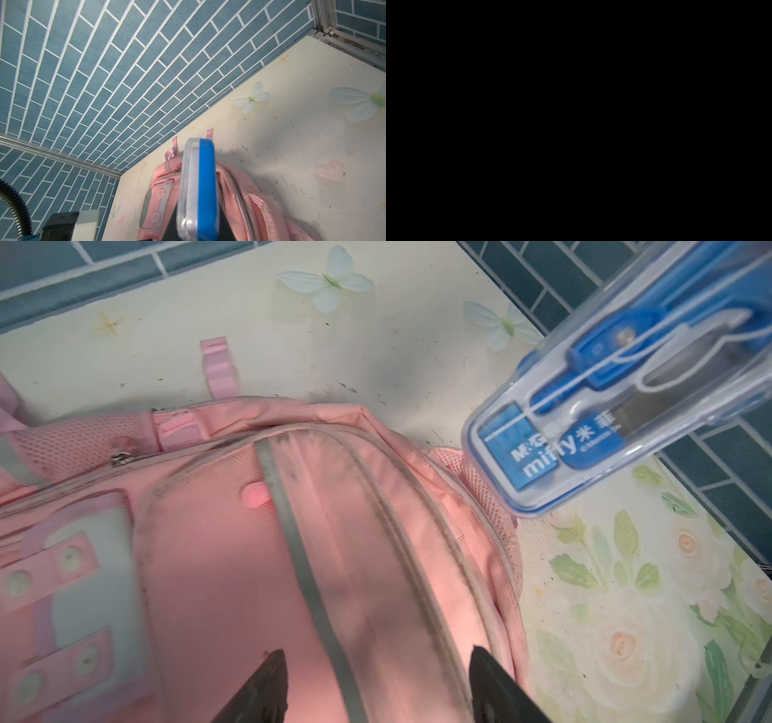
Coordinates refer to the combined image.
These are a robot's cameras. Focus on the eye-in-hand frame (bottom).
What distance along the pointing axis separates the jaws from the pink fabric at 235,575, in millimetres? 63 mm
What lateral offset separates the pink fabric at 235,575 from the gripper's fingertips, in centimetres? Left by 8.1 cm
